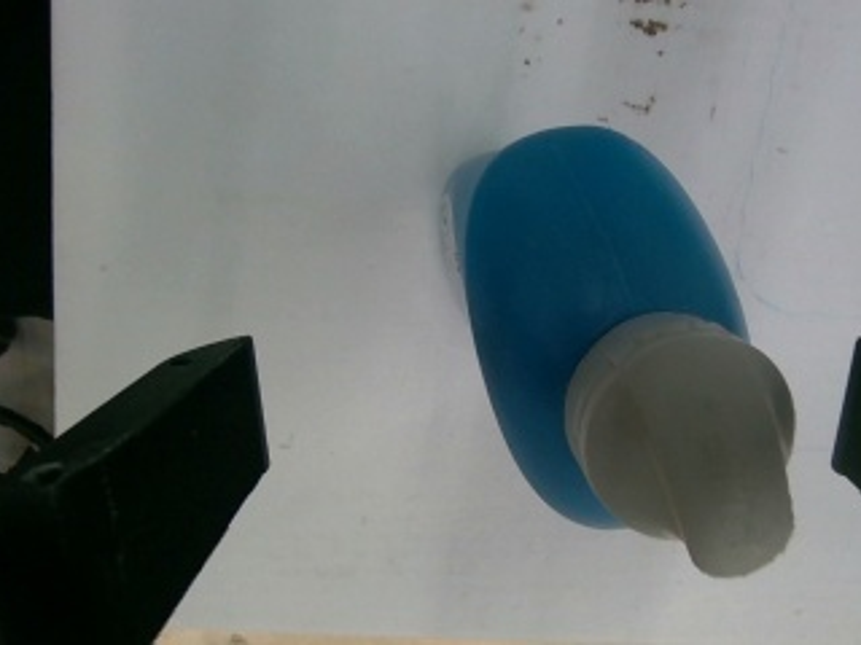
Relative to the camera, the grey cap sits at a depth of 0.076 m.
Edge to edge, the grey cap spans 0.033 m.
